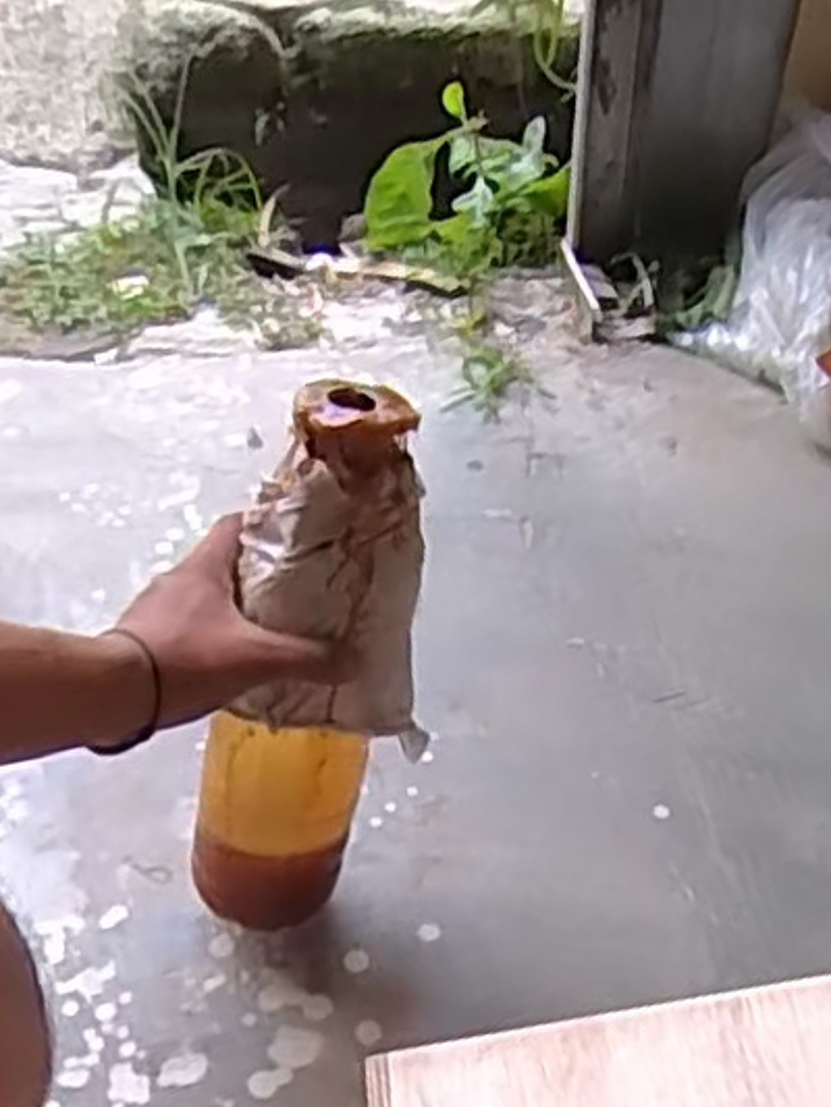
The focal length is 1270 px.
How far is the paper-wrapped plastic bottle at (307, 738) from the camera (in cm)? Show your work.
Opposite edges: (375, 384), (275, 931)
True size ≈ 28.9 cm
Size in the image = √((375 - 275)² + (931 - 384)²) = 556 px
Depth = focal length · true size / size in the image = 1270 · 28.9 / 556 = 66.0 cm
